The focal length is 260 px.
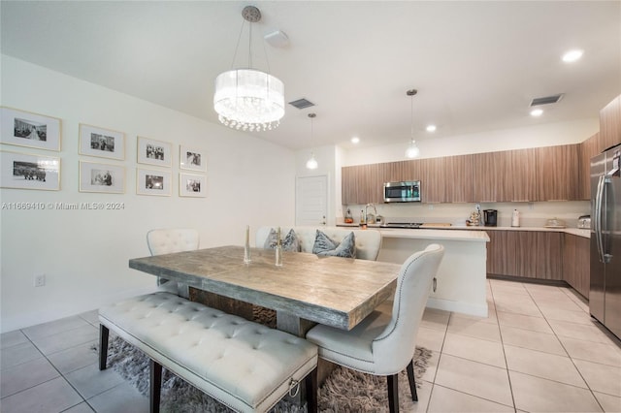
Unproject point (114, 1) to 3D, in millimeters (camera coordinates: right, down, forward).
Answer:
(-1384, -1453, 1845)

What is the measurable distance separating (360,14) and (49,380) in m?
3.43

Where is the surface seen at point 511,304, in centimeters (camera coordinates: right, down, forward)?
(244, 120, 316)

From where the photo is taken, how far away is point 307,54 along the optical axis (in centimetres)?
243

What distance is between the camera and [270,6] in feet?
6.12

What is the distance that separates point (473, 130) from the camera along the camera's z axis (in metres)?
4.73

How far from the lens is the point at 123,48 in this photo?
238cm

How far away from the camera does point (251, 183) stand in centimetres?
505

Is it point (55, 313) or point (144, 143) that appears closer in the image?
point (55, 313)

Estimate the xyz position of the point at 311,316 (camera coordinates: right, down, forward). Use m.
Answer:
(0.01, 0.51, 1.20)

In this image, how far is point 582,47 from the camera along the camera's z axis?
2303 mm

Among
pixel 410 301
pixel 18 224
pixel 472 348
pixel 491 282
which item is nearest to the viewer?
pixel 410 301

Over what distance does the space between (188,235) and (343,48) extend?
254 cm

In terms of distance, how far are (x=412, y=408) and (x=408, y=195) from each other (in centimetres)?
422

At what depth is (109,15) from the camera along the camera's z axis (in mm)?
1974

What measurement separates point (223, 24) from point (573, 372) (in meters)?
3.67

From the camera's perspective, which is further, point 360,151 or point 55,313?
point 360,151

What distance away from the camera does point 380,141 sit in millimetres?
5469

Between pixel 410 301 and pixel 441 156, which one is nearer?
pixel 410 301

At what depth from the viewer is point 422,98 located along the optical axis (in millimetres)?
3363

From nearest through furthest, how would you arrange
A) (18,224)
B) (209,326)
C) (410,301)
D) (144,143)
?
(410,301) → (209,326) → (18,224) → (144,143)

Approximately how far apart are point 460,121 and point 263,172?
12.0 feet

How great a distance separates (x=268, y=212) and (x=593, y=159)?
474 centimetres
